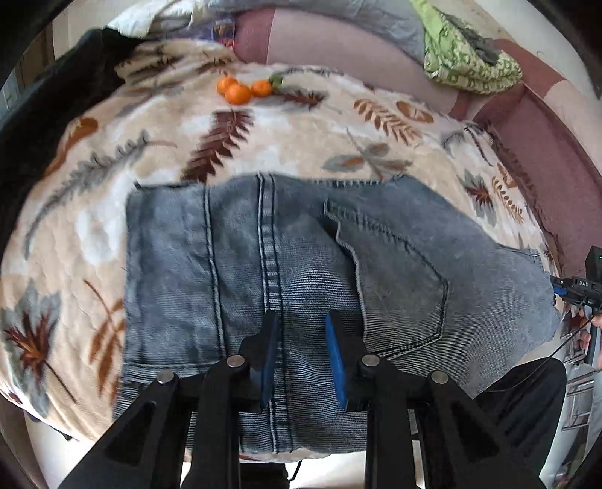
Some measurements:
> Need depth of the spot at (261, 359) from the camera. Answer in mm.
79
> Find the distance between the spot at (347, 426) and the spot at (361, 435). Answer in mm.
11
> I need to know: is the spot at (219, 120) over 140 millimetres from the camera?
yep
> nearer the camera? the spot at (289, 220) or the spot at (347, 426)
spot at (347, 426)
> Estimate the distance between the camera and the spot at (361, 435). Answer in mm.
100
> What distance separates the spot at (316, 140) from the camera (mm)?
267
